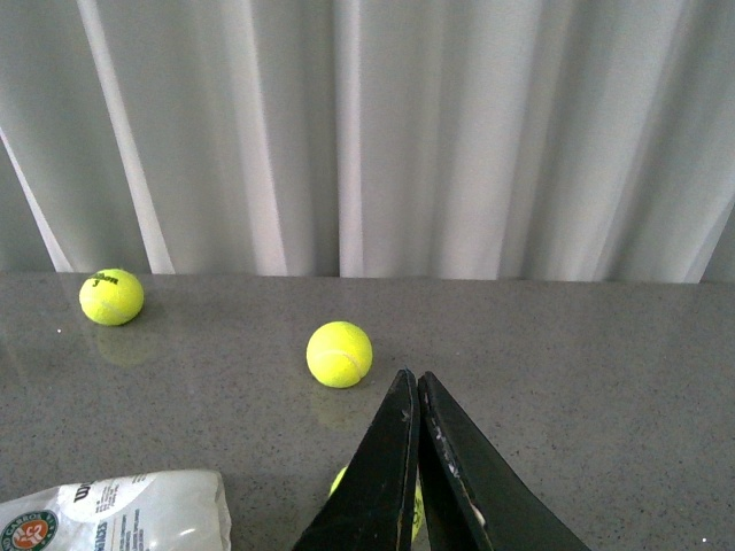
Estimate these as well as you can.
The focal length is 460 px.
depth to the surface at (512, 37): 501 millimetres
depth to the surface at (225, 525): 322 millimetres
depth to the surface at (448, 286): 671 millimetres
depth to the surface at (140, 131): 553 millimetres
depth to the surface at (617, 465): 403 millimetres
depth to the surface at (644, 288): 671 millimetres
